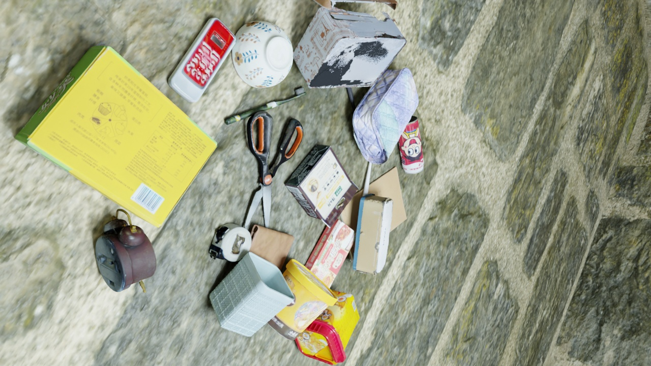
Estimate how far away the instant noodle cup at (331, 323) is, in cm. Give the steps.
Endpoints: (341, 291), (316, 360)
True size ≈ 15.4 cm
Apparent size = √((341 − 316)² + (360 − 291)²) = 73 px
Focal length ≈ 470 px
Depth = focal length × true size ÷ apparent size = 470 × 15.4 ÷ 73 = 99.2 cm
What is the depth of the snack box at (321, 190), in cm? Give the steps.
Endpoints: (340, 163), (303, 209)
True size ≈ 12.0 cm
Apparent size = √((340 − 303)² + (209 − 163)²) = 59 px
Depth = focal length × true size ÷ apparent size = 470 × 12.0 ÷ 59 = 95.6 cm
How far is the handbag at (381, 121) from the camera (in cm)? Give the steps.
Endpoints: (408, 68), (361, 154)
True size ≈ 21.2 cm
Apparent size = √((408 − 361)² + (154 − 68)²) = 98 px
Depth = focal length × true size ÷ apparent size = 470 × 21.2 ÷ 98 = 101.7 cm
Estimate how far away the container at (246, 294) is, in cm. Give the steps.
Endpoints: (219, 321), (281, 271)
True size ≈ 14.0 cm
Apparent size = √((281 − 219)² + (321 − 271)²) = 80 px
Depth = focal length × true size ÷ apparent size = 470 × 14.0 ÷ 80 = 82.2 cm
